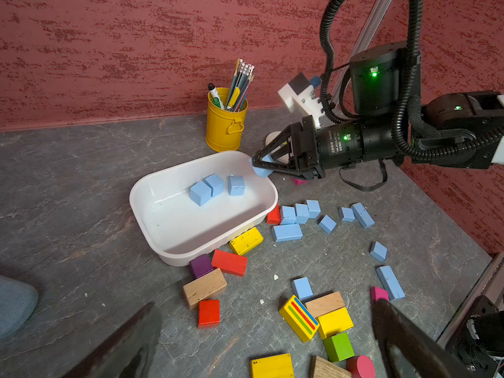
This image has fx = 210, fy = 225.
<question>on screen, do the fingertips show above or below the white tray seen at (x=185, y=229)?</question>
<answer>Below.</answer>
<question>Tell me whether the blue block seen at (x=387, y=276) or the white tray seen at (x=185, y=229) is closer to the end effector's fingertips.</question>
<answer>The white tray.</answer>
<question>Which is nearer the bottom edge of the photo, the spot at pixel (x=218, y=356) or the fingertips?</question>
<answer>The spot at pixel (x=218, y=356).</answer>
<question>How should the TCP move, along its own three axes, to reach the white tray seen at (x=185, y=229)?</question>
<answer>Left by 0.152 metres; down by 0.156 metres; forward by 0.263 metres.</answer>
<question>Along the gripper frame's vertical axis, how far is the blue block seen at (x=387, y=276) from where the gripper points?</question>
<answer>Down by 0.264 metres.</answer>
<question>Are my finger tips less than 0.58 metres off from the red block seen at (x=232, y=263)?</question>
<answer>Yep.</answer>
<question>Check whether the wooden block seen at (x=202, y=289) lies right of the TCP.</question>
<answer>Nope.</answer>
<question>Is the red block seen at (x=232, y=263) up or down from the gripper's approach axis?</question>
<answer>Down.</answer>
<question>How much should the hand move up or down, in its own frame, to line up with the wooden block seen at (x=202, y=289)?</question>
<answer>Down by 0.184 metres.</answer>
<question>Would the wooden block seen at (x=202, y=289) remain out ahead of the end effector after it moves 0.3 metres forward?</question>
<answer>Nope.</answer>
